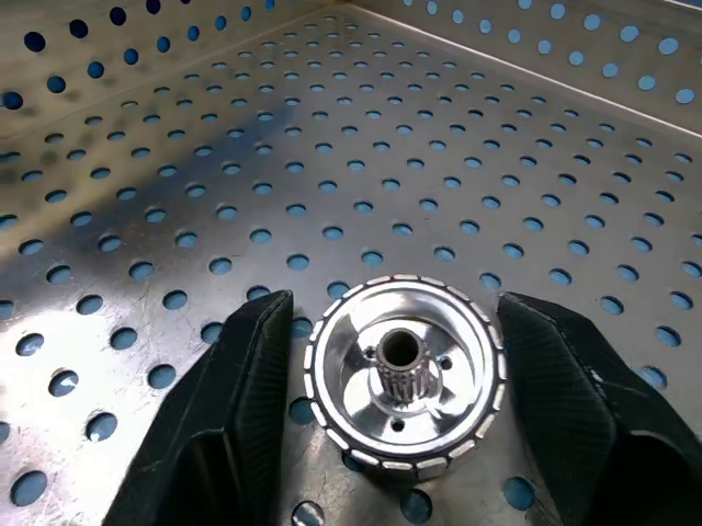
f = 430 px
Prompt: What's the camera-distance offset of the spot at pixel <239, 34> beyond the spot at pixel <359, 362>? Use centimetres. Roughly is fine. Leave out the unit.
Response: 11

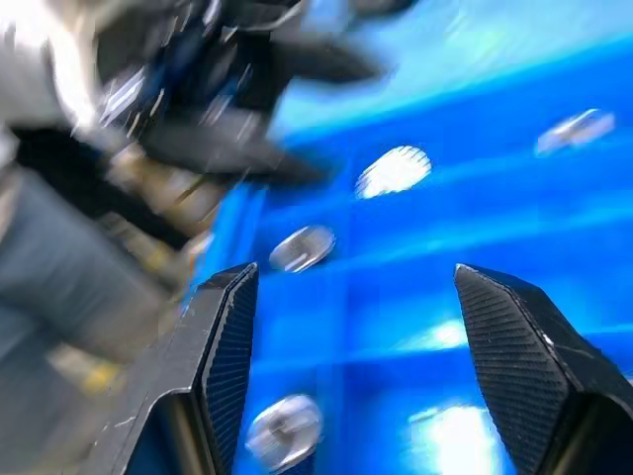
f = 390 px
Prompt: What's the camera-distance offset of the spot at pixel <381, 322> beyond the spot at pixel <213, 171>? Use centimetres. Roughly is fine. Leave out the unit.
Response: 6

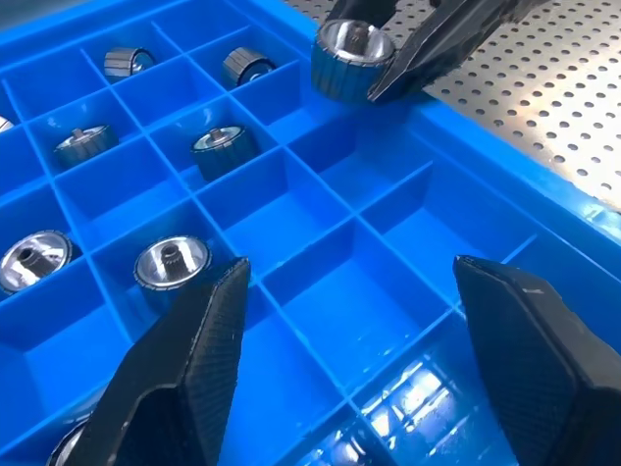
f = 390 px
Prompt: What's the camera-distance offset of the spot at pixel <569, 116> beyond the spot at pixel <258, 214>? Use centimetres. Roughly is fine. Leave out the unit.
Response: 4

